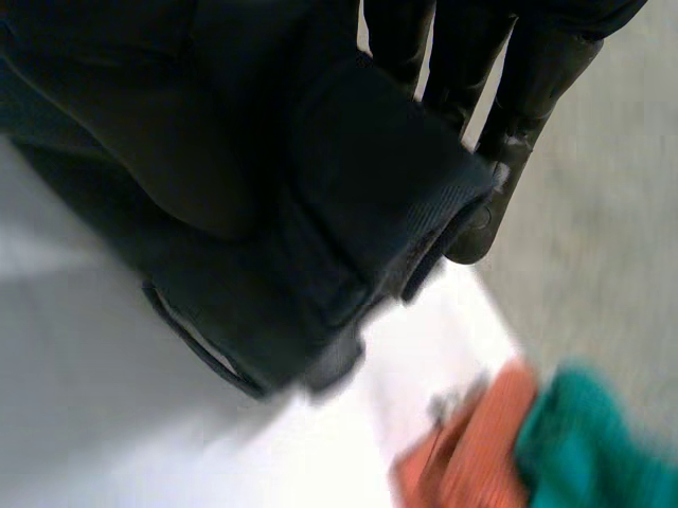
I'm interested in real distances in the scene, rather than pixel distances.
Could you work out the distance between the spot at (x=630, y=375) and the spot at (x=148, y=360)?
Somewhere around 0.588 meters.
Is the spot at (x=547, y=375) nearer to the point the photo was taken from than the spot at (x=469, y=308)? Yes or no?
no
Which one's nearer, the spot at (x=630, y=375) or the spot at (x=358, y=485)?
The nearer one is the spot at (x=358, y=485).
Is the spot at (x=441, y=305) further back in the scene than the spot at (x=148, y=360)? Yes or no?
yes
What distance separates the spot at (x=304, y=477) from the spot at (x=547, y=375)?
About 0.499 meters, straight-line.
